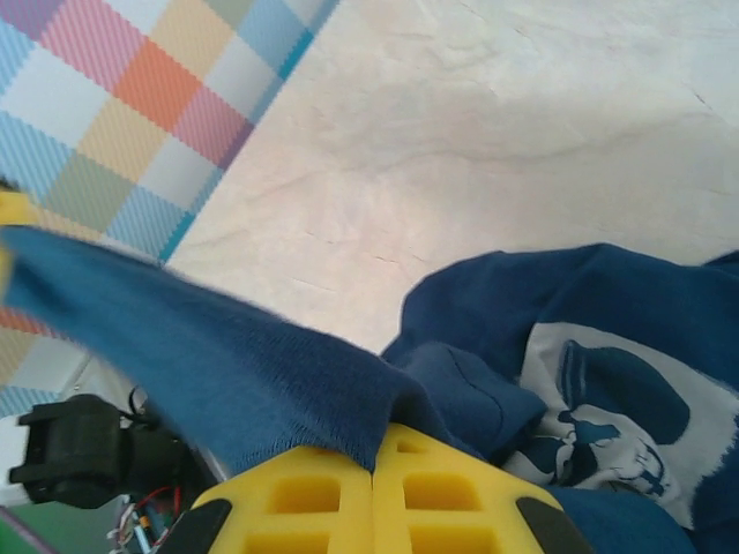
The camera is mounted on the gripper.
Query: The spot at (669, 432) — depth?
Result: About 25.2 cm.
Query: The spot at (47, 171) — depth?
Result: About 56.9 cm.
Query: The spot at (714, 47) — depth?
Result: About 32.8 cm.
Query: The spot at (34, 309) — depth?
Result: About 11.5 cm.
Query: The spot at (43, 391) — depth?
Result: About 67.8 cm.
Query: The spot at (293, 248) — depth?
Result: About 51.2 cm.
